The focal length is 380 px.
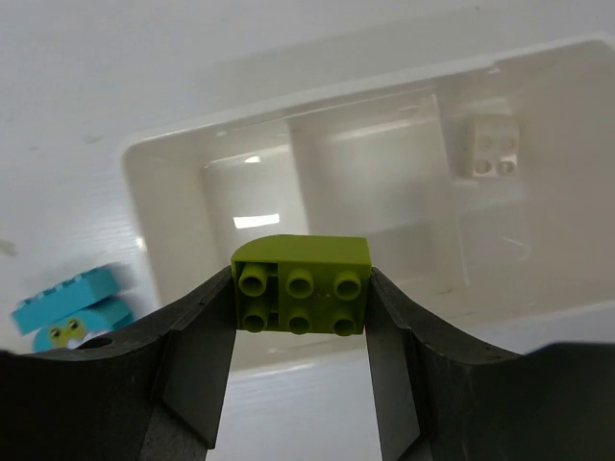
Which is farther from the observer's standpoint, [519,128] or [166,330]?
[519,128]

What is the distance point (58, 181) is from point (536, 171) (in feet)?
1.177

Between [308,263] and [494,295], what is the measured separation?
0.171m

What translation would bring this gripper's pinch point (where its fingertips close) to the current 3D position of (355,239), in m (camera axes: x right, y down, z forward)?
(0.021, -0.015, -0.006)

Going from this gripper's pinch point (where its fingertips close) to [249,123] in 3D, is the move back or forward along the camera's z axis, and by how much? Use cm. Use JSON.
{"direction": "forward", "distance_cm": 5.6}

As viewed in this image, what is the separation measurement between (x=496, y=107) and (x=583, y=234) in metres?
0.108

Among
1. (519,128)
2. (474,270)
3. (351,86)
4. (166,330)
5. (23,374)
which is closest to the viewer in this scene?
(23,374)

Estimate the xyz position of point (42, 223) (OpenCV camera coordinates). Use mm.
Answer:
(-215, -3, 294)

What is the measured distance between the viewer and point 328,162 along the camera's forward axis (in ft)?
0.928

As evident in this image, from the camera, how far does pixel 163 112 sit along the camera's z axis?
0.930 ft

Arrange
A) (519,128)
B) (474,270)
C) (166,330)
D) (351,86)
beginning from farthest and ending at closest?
(474,270), (519,128), (351,86), (166,330)

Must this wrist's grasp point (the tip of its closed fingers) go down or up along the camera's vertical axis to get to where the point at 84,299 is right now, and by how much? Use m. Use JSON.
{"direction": "down", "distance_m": 0.032}

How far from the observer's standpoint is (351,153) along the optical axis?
282 millimetres

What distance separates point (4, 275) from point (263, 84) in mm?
256

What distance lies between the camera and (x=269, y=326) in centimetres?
13.7

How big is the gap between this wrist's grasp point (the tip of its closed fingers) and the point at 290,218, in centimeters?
14.2

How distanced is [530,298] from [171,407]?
0.701 feet

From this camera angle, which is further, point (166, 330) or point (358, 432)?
point (358, 432)

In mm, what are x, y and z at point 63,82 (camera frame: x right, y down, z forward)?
(-191, -110, 282)

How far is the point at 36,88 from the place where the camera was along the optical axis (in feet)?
0.927

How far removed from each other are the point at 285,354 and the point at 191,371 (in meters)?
0.128

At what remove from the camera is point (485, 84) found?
23.0cm

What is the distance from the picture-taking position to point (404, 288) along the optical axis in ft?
0.951

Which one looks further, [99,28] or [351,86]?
[99,28]

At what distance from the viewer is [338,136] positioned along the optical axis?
0.917 feet

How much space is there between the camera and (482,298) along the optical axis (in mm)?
243

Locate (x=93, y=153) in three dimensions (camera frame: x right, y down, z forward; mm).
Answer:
(-171, -57, 287)
